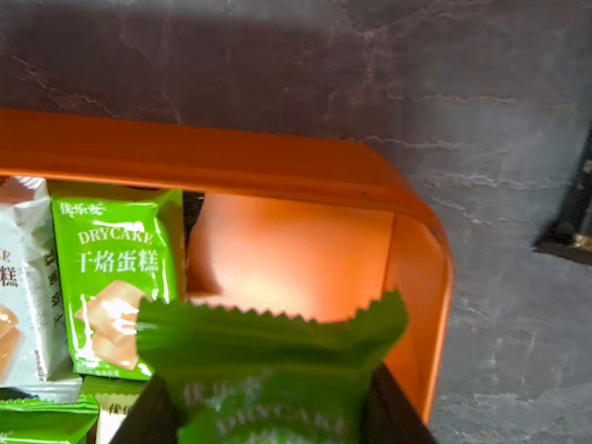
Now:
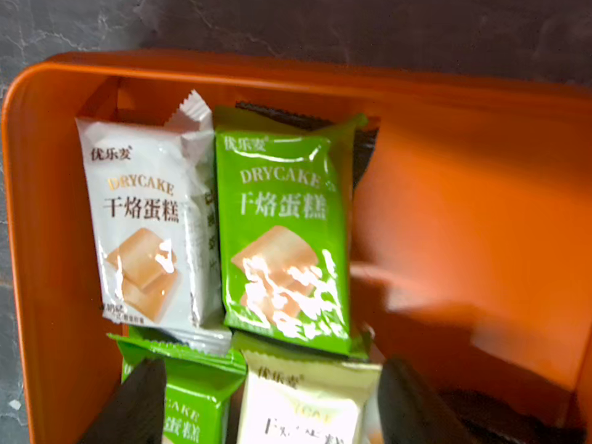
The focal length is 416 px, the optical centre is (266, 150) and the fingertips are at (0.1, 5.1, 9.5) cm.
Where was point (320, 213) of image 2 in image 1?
[154, 266]
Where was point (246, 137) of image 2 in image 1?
[82, 202]
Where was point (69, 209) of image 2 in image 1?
out of view
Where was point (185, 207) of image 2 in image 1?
[24, 272]
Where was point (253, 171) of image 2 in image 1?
[91, 232]
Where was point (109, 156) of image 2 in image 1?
out of view
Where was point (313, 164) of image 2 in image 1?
[145, 225]
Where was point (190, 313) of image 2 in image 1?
[36, 368]
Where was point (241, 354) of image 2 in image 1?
[92, 396]
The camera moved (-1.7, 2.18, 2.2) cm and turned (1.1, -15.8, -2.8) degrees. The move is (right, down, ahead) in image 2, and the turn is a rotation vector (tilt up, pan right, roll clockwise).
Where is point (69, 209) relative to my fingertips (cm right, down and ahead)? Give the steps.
Match in image 1: out of view, so can't triangulate
Depth by eye ≈ 15.5 cm
Right of the camera = (x - centre x) × depth / focal length = (69 - 266) × 15.5 / 416 = -7.3 cm
Down from the camera = (y - centre y) × depth / focal length = (209 - 150) × 15.5 / 416 = 2.2 cm
Offset = (right, down, depth) - fingertips = (-7.3, 2.2, 15.5) - (0.1, 5.1, 9.5) = (-7.4, -2.9, 6.0) cm
Between the fingers? no
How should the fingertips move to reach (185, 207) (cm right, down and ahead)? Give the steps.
Match in image 1: (24, 272)
Lens distortion: small, but non-square pixels can throw off triangulation
Depth by eye ≈ 14.2 cm
Right of the camera = (x - centre x) × depth / focal length = (185 - 266) × 14.2 / 416 = -2.8 cm
Down from the camera = (y - centre y) × depth / focal length = (207 - 150) × 14.2 / 416 = 1.9 cm
Offset = (right, down, depth) - fingertips = (-2.8, 1.9, 14.2) - (0.1, 5.1, 9.5) = (-2.9, -3.2, 4.7) cm
Between the fingers? no
